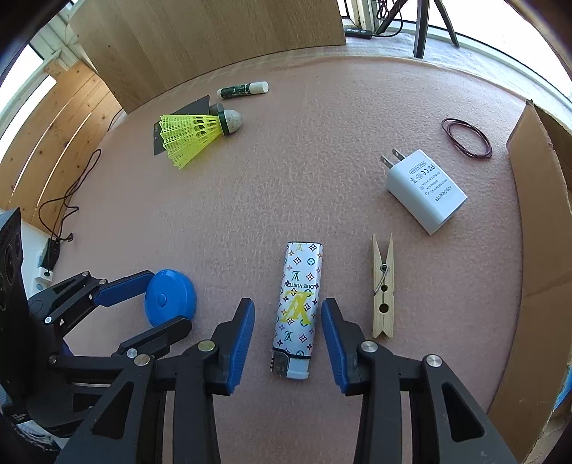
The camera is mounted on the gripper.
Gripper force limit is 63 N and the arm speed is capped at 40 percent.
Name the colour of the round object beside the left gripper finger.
It is blue.

Depth reading at the yellow shuttlecock at <195, 134>? (Unit: cm) Reply in plain English.
The yellow shuttlecock at <195, 134> lies at roughly 17.8 centimetres from the camera.

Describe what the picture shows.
A black robotic gripper reaches over a brownish tabletop scattered with small items, including a shuttlecock, a clothespin, a white power adapter, a hair tie and a slim patterned object, with a cardboard box at the right.

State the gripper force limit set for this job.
The gripper force limit is 63 N.

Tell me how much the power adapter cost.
Can't tell from the photo.

